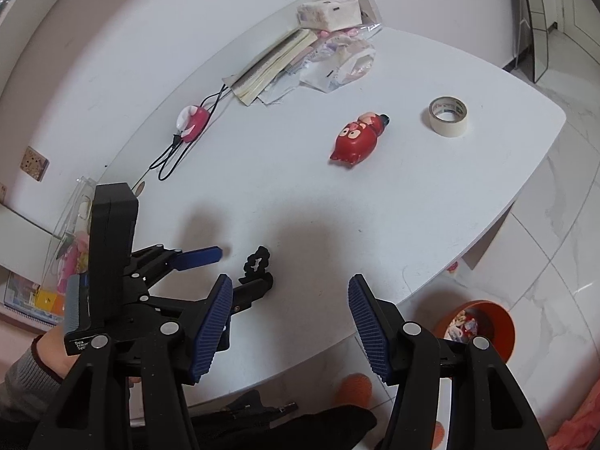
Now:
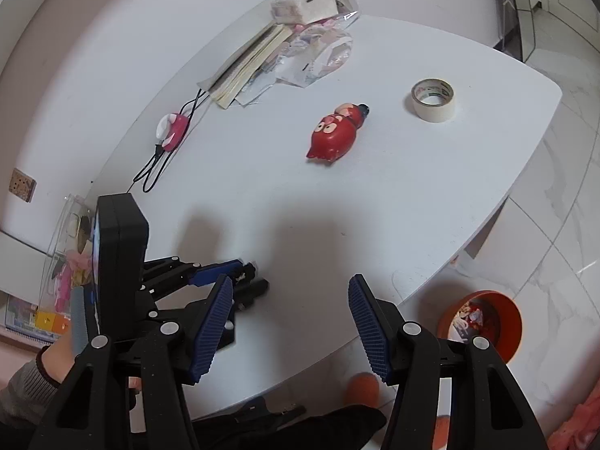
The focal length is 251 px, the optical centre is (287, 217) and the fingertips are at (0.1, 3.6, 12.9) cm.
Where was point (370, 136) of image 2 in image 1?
[389, 145]
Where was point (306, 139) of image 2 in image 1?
[330, 142]
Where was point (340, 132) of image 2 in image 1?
[363, 138]
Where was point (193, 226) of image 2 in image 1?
[201, 218]
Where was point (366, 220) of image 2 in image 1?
[375, 223]
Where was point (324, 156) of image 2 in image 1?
[347, 159]
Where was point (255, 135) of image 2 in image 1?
[278, 134]
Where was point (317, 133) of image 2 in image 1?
[342, 137]
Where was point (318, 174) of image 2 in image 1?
[338, 176]
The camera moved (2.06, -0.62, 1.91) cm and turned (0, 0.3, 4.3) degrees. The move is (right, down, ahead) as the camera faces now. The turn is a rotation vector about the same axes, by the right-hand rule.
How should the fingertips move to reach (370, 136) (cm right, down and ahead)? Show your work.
Same point in image 1: (389, 145)
Lens distortion: too large to triangulate
Depth ≈ 23.7 cm
Right of the camera ≈ 8.6 cm
Down from the camera ≈ -8.2 cm
Offset = (right, down, depth) - fingertips = (8.6, -8.2, 23.7) - (0.1, 3.6, 12.9) = (8.5, -11.8, 10.8) cm
Between the fingers? no
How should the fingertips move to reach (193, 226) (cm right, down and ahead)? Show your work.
Same point in image 1: (201, 218)
Lens distortion: too large to triangulate
Depth ≈ 33.5 cm
Right of the camera ≈ -13.1 cm
Down from the camera ≈ 1.3 cm
Offset = (right, down, depth) - fingertips = (-13.1, 1.3, 33.5) - (0.1, 3.6, 12.9) = (-13.2, -2.3, 20.6) cm
Between the fingers? no
